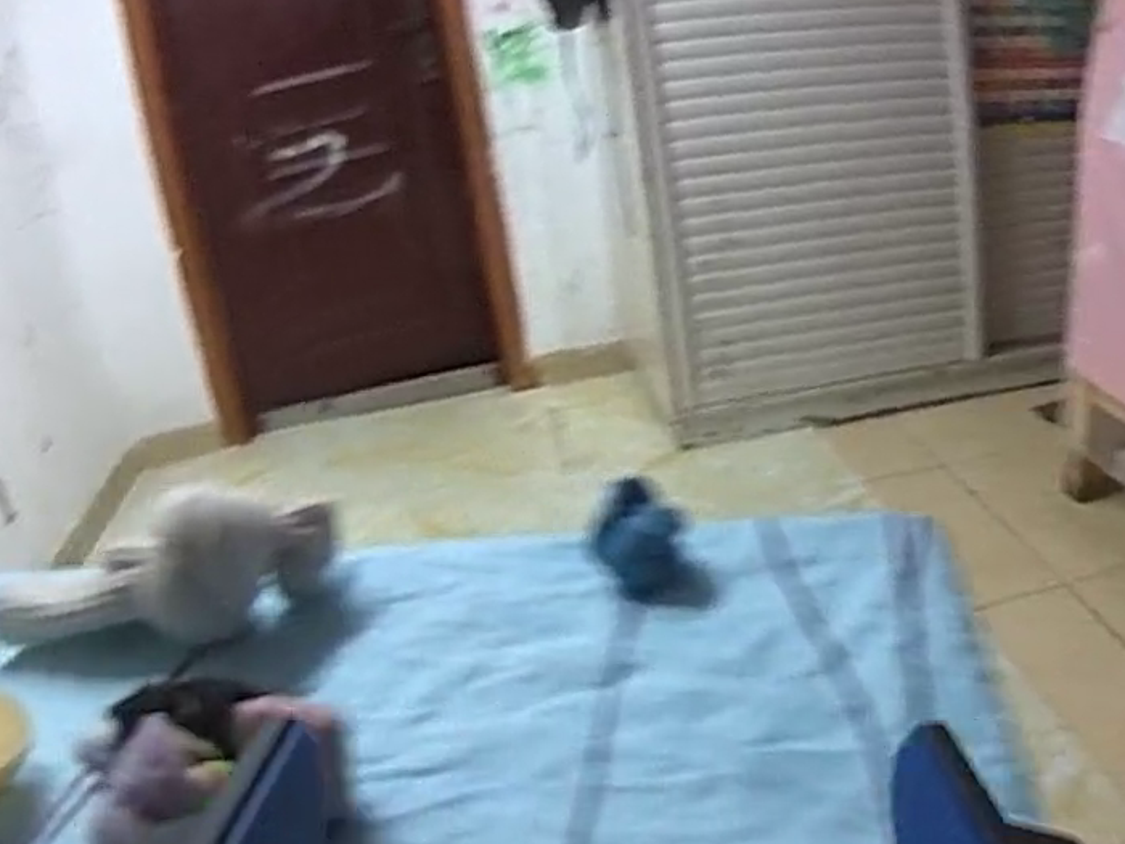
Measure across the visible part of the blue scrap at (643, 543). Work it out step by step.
True size ≈ 3.8 cm
Edges: (602, 503), (679, 579)
Size in pixels = √((679 - 602)² + (579 - 503)²) = 108 px
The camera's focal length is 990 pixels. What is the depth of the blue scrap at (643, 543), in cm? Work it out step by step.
Distance = focal length · true size / size in pixels = 990 · 3.8 / 108 = 34.8 cm
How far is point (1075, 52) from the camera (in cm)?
199.8
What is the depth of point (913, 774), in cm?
10.8
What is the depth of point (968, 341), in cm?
223.3
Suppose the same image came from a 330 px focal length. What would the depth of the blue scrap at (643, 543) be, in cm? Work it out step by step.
Distance = focal length · true size / size in pixels = 330 · 3.8 / 108 = 11.6 cm
